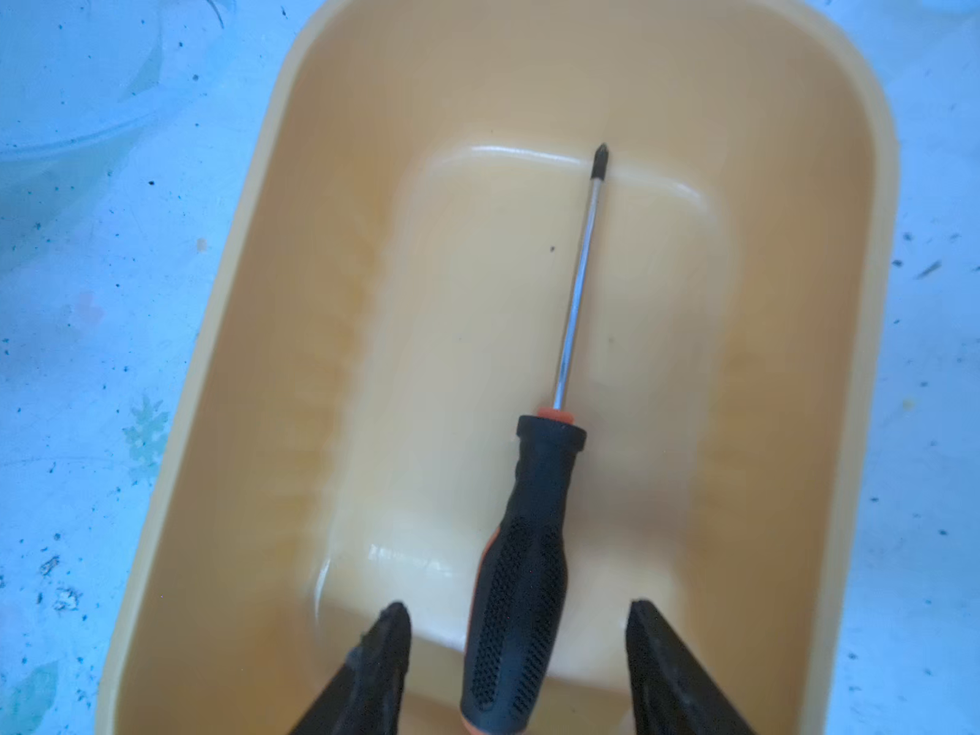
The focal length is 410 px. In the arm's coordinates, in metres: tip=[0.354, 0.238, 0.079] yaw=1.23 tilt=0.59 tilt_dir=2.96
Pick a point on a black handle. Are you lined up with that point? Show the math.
Black handle: at (520, 593)
Where the gripper would land: (528, 566)
Gap right in the picture ~ -0.003 m
Gap up in the picture ~ -0.007 m
Picture right, in the arm's axes = (cos(yaw), sin(yaw)) = (cos(1.23), sin(1.23)) = (0.334, 0.942)
Picture up, in the arm's axes = (-sin(yaw), cos(yaw)) = (-0.942, 0.334)
Move = gap right * picture right + gap up * picture up = -0.003 * (0.334, 0.942) + (-0.007) * (-0.942, 0.334) = (0.006, -0.005) m
Goal = tip + move = (0.354, 0.238) + (0.006, -0.005) = (0.360, 0.233) m
Length of the move = sqrt(0.006**2 + (-0.005)**2) = 0.008 m
Lined up (within 0.02 m)? 0.008 < 0.02, so yes
